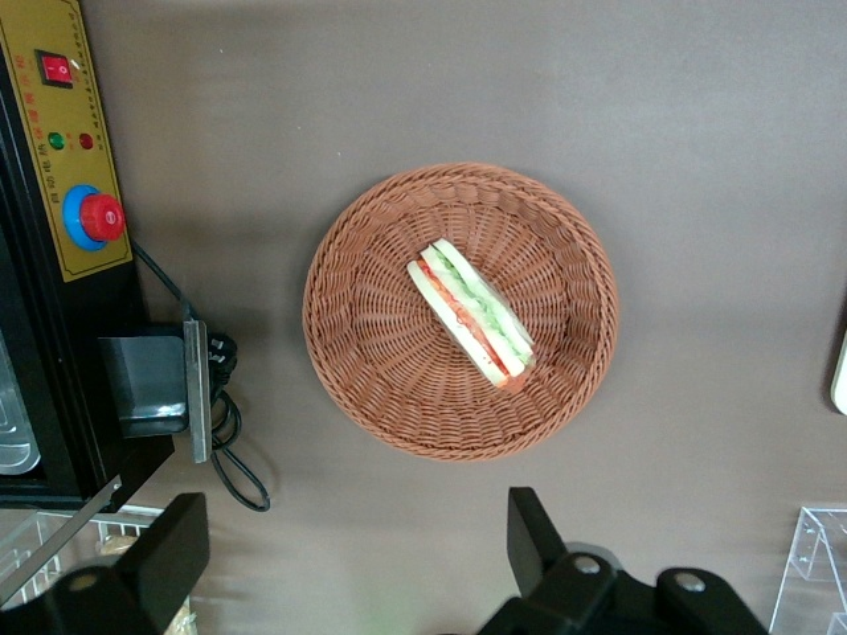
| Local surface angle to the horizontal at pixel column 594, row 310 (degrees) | 65 |
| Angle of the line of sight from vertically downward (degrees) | 19 |
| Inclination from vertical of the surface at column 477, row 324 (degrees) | 46 |
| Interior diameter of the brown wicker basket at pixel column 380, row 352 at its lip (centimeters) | 27 |
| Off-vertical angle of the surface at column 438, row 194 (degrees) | 31 |
